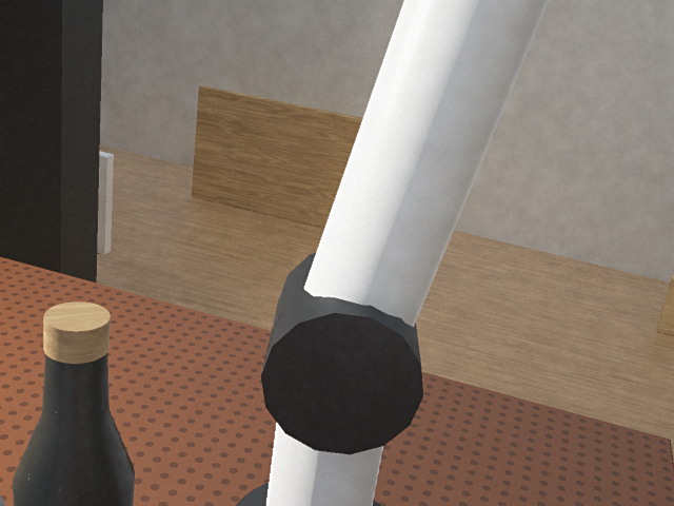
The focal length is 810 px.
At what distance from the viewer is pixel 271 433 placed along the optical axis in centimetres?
70.8

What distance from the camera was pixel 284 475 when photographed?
0.511 meters

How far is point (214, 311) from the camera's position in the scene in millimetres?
2527

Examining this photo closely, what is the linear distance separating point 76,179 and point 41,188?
0.078 meters

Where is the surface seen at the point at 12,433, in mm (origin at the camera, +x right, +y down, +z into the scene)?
(-265, 148, 661)

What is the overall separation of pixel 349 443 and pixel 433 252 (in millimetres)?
121

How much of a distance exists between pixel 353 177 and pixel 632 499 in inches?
16.90

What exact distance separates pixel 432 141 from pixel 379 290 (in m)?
0.088

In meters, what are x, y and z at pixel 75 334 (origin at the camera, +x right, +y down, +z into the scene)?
(-0.120, 0.037, 0.370)

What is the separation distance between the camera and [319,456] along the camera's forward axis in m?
0.491

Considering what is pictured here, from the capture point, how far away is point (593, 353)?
261.0 cm

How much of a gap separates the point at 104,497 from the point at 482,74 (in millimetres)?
281

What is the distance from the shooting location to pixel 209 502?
0.617 metres

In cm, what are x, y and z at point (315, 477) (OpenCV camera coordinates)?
(-1.3, 13.7, 49.6)

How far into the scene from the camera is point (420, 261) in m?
0.447

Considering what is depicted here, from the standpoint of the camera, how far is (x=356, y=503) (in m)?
0.511

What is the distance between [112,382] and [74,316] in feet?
1.272

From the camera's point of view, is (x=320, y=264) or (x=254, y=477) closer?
(x=320, y=264)

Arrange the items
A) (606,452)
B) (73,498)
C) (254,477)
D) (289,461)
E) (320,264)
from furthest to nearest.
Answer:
(606,452), (254,477), (289,461), (320,264), (73,498)

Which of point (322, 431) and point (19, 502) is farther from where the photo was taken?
point (322, 431)

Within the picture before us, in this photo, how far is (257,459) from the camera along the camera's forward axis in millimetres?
673

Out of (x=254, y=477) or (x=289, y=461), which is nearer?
(x=289, y=461)

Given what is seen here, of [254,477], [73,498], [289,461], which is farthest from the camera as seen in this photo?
[254,477]
